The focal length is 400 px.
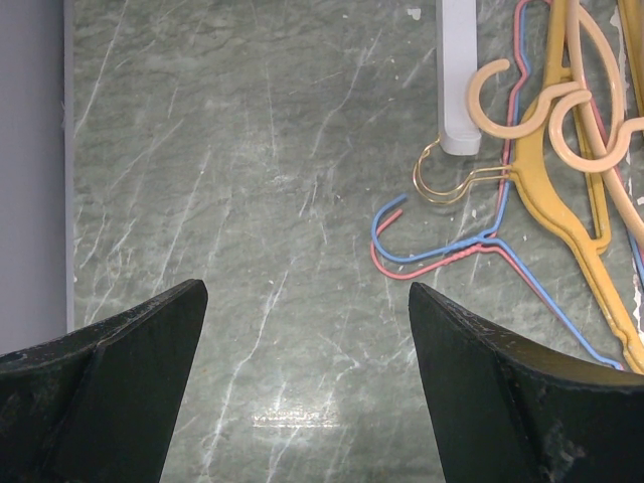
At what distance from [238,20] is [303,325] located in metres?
0.288

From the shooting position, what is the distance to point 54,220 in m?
0.370

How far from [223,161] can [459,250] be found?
0.742 feet

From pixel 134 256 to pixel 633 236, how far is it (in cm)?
44.3

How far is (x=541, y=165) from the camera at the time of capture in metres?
0.322

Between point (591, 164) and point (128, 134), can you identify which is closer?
point (591, 164)

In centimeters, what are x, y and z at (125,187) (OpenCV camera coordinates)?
(-18.2, -5.3, 36.5)

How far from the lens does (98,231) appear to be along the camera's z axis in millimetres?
365

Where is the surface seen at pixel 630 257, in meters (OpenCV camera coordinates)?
(0.268, 0.011, 0.338)

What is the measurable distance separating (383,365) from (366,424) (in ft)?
0.176

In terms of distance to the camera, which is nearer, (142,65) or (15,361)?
(15,361)

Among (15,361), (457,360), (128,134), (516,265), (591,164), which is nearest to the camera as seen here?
(15,361)

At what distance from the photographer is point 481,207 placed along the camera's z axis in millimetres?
347

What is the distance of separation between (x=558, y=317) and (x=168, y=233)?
0.355 meters

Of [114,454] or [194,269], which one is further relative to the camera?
[194,269]

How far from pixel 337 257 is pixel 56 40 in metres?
0.343

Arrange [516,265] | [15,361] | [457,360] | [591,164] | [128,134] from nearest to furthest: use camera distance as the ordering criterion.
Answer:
[15,361], [457,360], [591,164], [516,265], [128,134]

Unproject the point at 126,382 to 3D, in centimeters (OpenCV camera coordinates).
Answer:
(-4.7, 3.4, 9.5)

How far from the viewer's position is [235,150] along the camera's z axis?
1.183 ft

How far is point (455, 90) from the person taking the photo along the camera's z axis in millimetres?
331

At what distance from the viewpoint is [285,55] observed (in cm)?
36.1

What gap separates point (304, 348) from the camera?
1.151 ft

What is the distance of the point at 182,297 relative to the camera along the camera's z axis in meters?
0.133
